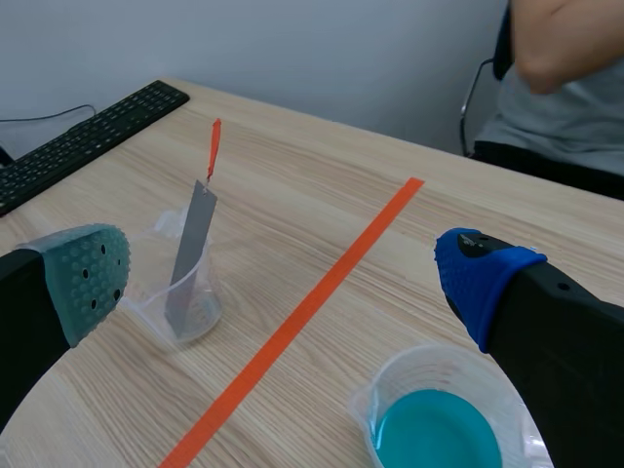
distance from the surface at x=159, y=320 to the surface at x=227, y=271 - 114 mm
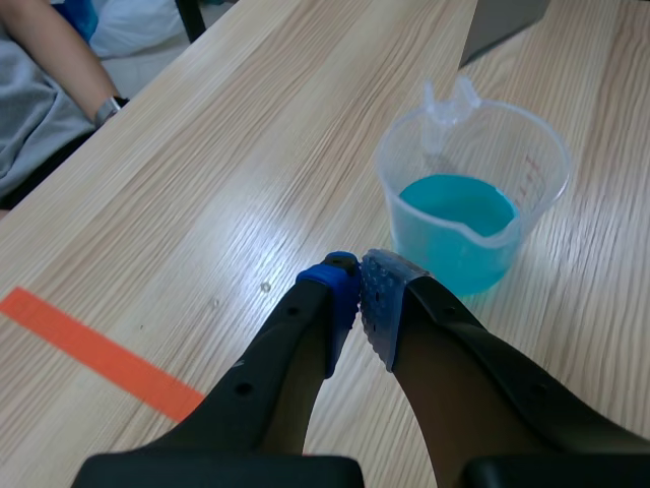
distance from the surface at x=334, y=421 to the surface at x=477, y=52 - 369 mm
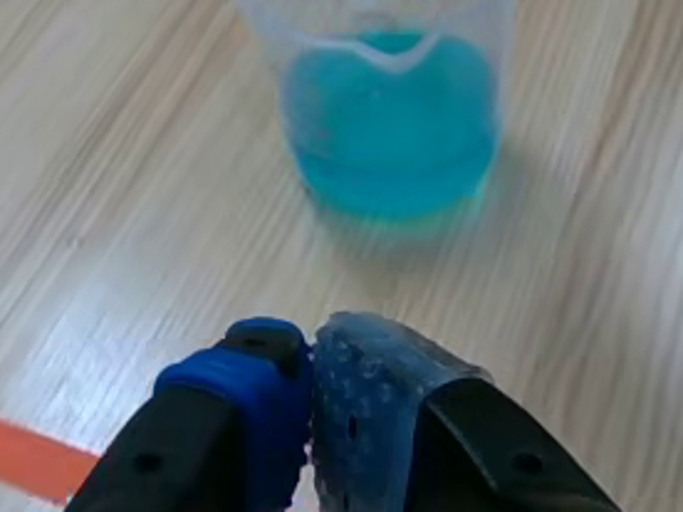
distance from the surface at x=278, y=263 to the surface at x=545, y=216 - 98 mm
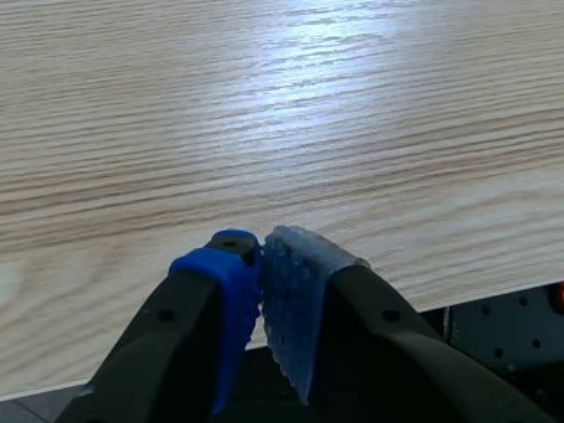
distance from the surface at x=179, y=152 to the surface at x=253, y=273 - 60 mm
